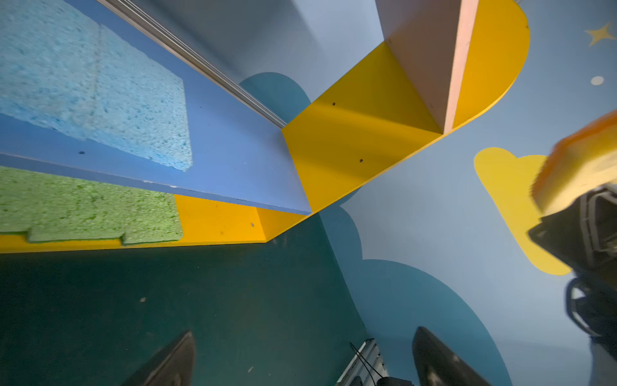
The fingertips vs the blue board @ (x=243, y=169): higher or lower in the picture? Lower.
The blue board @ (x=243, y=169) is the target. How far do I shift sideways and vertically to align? 8.1 cm to the left, 0.3 cm up.
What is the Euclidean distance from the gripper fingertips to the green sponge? 27.4 cm.
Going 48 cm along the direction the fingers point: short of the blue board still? Nope.
